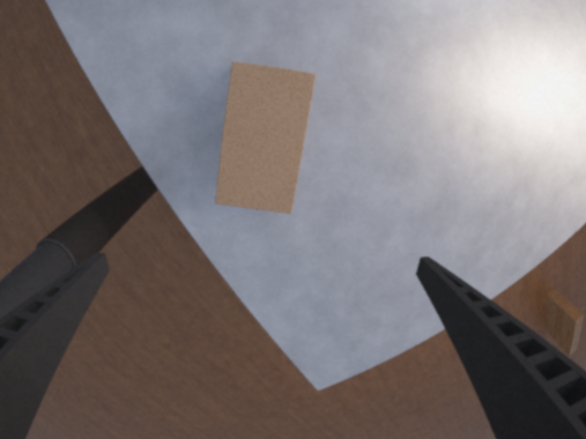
Measured from the camera, the spot at (x=281, y=260) is 0.47 meters away.
The distance between the lens and the spot at (x=372, y=225) is 0.46 meters.
The estimated depth of the box at (x=264, y=136) from the camera is 0.36 meters.
Of the spot at (x=164, y=315) and the spot at (x=47, y=61), the camera is farther from the spot at (x=164, y=315).
In the depth comparison of the spot at (x=360, y=397) and the spot at (x=347, y=156), the closer one is the spot at (x=347, y=156).
The straight-line distance between the spot at (x=347, y=156) and the box at (x=264, y=136) is 0.12 meters.
Along the camera's viewing axis, the spot at (x=387, y=289) is 0.51 meters out.
Going straight from the spot at (x=360, y=397) to the spot at (x=47, y=61) covers 2.48 meters.
